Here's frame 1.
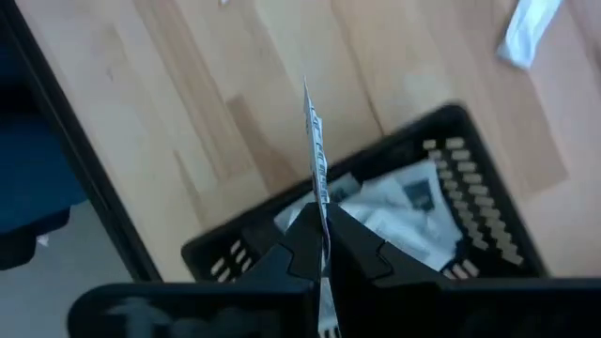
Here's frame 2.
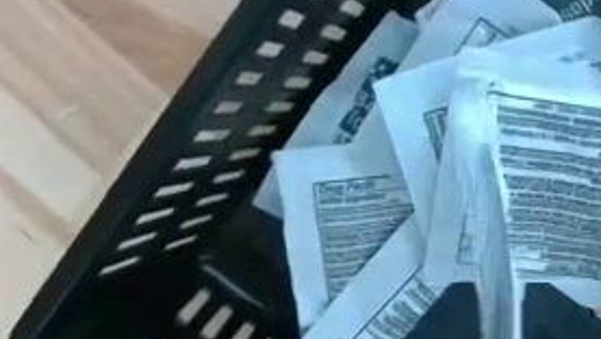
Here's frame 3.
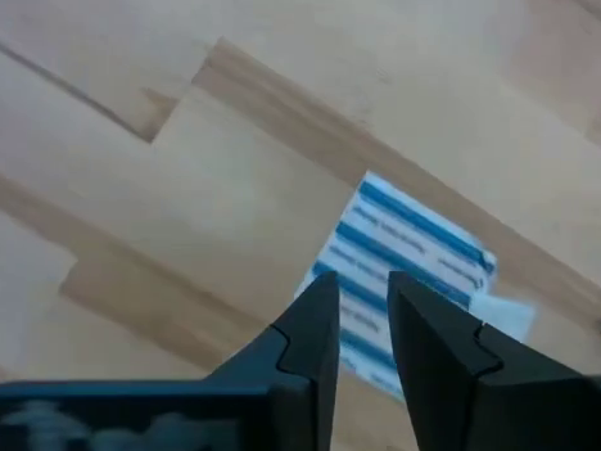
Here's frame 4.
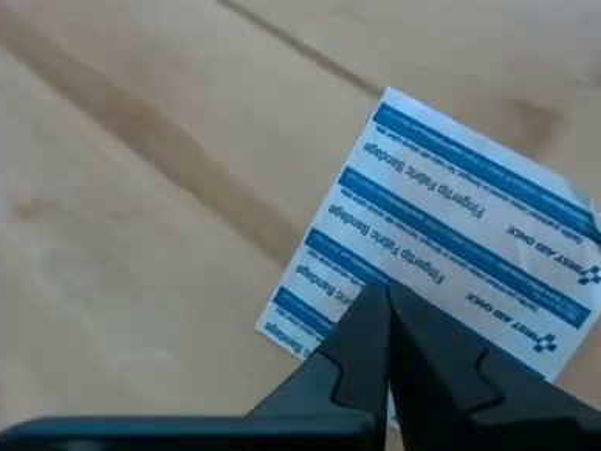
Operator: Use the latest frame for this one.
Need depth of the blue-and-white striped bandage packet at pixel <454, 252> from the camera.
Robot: 9 cm.
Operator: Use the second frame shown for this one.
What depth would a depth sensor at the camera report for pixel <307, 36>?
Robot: 15 cm.
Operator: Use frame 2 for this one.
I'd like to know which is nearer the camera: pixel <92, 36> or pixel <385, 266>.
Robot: Pixel <385, 266>.
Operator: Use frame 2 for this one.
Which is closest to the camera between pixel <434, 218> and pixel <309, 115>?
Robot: Pixel <434, 218>.
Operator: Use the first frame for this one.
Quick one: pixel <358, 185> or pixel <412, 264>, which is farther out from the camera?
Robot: Pixel <358, 185>.
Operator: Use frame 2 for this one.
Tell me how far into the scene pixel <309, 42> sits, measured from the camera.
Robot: 15 cm.
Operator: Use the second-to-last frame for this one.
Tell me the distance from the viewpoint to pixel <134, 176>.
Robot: 14 cm.
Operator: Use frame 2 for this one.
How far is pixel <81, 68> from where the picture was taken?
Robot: 19 cm.
